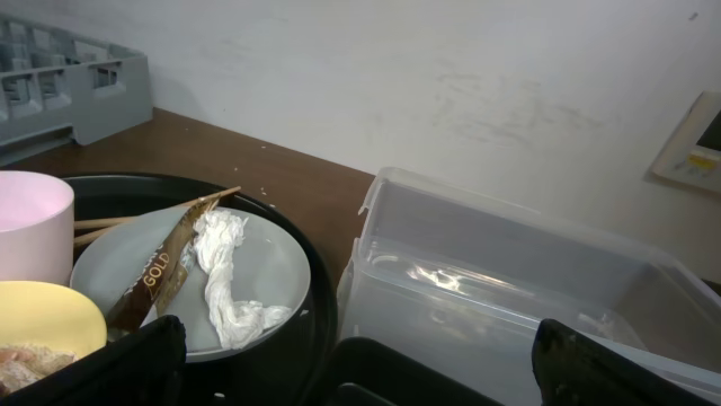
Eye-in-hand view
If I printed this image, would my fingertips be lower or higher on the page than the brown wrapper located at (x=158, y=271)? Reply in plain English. In the image, the fingertips appear lower than the brown wrapper located at (x=158, y=271).
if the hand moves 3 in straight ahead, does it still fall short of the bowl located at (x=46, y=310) yes
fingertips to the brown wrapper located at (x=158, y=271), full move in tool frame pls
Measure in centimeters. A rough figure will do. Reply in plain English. The fingertips will meet the brown wrapper located at (x=158, y=271) after a gripper-frame move of 16 cm left, 10 cm down and 16 cm forward.
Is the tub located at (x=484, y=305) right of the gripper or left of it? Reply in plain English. To center on the tub located at (x=484, y=305), the arm must translate right.
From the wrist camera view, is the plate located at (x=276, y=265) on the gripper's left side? yes
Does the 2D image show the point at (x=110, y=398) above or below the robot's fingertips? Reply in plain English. The point at (x=110, y=398) appears below the robot's fingertips in the 2D image.
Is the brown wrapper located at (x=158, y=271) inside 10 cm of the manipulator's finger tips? no
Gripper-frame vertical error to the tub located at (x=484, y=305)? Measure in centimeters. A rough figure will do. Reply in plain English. The gripper's vertical error to the tub located at (x=484, y=305), expressed in its own frame, is 9 cm down.
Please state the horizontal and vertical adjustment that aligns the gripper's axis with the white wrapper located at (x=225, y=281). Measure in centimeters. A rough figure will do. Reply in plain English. The sideways and vertical offset from the gripper's axis to the white wrapper located at (x=225, y=281) is 12 cm left and 13 cm down.
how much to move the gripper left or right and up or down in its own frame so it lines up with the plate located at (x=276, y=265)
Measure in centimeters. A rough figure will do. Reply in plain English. The in-plane displacement from the gripper axis to the plate located at (x=276, y=265) amounts to 8 cm left and 13 cm down.
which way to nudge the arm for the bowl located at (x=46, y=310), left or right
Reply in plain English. Compared with the jaws, the bowl located at (x=46, y=310) is off to the left.
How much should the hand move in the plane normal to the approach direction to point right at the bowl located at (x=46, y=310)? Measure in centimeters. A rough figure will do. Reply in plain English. The sideways and vertical offset from the gripper's axis to the bowl located at (x=46, y=310) is 20 cm left and 9 cm down.
